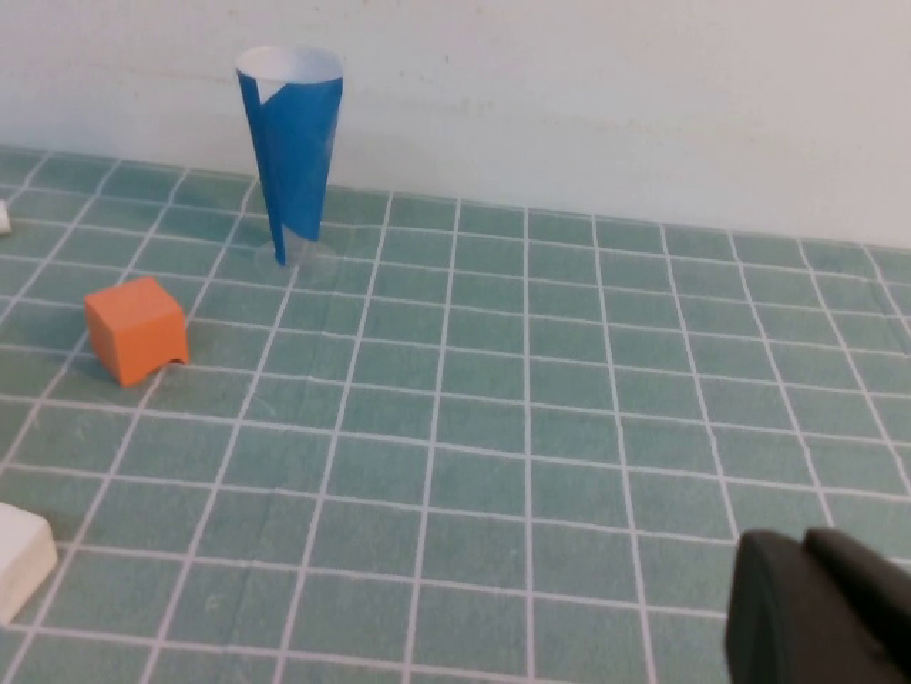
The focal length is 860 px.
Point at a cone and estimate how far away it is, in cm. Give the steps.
Location: (292, 151)
Edges: (284, 47), (321, 222)
Size in the image = √((321 - 284)² + (222 - 47)²) = 179 px
True size ≈ 10.7 cm
Depth = focal length × true size / size in the image = 860 × 10.7 / 179 = 51.4 cm
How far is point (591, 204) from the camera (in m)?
0.635
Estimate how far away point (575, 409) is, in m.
0.485
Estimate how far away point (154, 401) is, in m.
0.453
